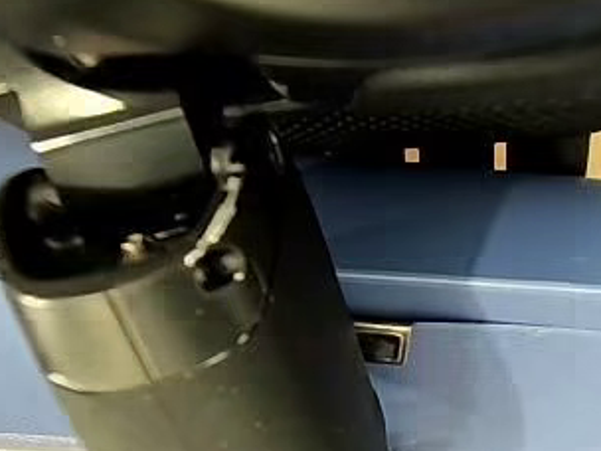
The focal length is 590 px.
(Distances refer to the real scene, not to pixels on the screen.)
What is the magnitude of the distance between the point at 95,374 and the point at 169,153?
0.024m

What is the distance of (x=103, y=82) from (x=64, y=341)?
2.6 cm

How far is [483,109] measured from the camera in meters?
0.068

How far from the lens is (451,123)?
7.5cm

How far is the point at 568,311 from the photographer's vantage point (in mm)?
78

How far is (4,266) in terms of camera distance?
0.065 m

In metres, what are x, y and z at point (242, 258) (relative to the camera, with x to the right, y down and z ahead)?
(-0.006, 0.003, 0.062)

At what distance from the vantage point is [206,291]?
6.1cm

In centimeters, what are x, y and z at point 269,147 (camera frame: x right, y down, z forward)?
(-0.3, -0.8, 6.8)

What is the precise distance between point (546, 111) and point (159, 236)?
0.045m

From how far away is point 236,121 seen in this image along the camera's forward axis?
0.215ft

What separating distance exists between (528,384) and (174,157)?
61mm

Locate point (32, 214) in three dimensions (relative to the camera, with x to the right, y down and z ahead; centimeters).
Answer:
(-2.9, -0.1, 7.0)

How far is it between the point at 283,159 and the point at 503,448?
0.205ft

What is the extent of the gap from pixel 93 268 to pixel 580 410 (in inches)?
2.82

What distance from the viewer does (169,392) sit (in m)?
0.063

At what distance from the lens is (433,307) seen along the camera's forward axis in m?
0.084

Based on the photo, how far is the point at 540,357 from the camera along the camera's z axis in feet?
0.271
